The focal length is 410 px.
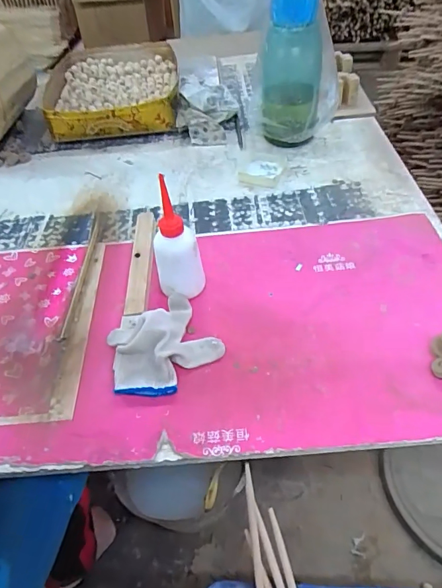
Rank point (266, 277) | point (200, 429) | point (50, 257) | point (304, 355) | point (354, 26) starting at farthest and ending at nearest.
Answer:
point (354, 26)
point (50, 257)
point (266, 277)
point (304, 355)
point (200, 429)

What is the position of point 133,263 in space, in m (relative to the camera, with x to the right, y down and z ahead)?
(-0.129, -0.045, 0.611)

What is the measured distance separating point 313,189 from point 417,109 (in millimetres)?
874

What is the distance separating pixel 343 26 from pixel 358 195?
2.029 meters

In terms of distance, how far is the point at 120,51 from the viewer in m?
1.085

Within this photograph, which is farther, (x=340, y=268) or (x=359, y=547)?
(x=359, y=547)

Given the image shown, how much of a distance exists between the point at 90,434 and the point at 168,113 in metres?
0.673

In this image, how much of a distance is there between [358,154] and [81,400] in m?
0.639

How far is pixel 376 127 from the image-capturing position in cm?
83.9

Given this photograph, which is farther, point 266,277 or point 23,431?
point 266,277

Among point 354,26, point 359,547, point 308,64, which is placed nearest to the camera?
point 308,64

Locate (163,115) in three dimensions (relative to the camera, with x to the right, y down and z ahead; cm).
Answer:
(-11.7, -36.7, 84.9)

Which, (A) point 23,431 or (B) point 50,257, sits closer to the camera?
(A) point 23,431

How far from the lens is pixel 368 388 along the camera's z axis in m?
0.464

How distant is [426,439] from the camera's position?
1.386ft

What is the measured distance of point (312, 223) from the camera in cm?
65.6

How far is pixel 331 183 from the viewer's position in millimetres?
721

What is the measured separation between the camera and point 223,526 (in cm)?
97.3

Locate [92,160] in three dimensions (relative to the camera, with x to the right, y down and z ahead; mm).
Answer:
(-259, -271, 837)

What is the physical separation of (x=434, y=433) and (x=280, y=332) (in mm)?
199

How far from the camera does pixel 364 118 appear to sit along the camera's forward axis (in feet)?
2.805

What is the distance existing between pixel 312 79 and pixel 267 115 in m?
0.125

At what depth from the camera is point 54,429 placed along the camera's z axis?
45.8cm
